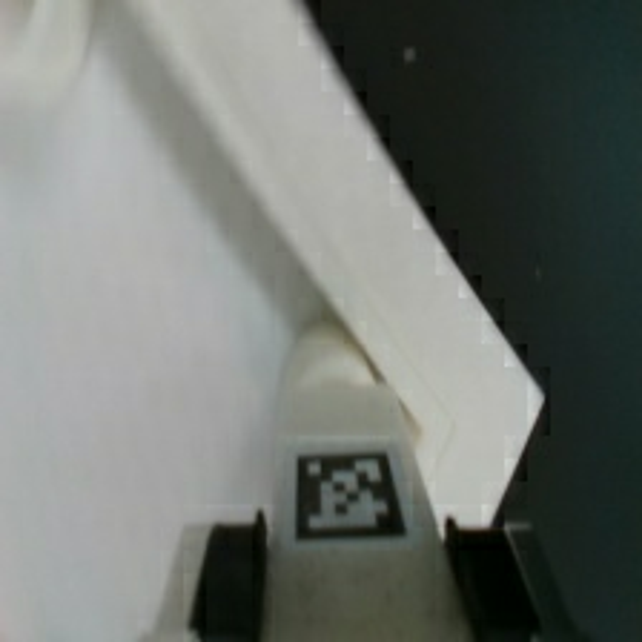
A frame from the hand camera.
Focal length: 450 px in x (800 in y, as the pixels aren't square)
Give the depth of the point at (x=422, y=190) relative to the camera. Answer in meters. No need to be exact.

Roughly 0.15 meters from the viewpoint.

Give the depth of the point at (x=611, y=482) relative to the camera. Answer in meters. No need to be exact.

Roughly 0.17 meters from the viewpoint.

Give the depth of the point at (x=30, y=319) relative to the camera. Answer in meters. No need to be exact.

Roughly 0.14 meters from the viewpoint.

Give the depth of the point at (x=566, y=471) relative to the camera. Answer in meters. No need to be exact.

Roughly 0.17 meters from the viewpoint.

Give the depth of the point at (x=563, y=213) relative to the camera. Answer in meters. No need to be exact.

Roughly 0.16 meters from the viewpoint.

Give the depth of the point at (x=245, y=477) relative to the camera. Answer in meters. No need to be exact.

Roughly 0.16 meters from the viewpoint.

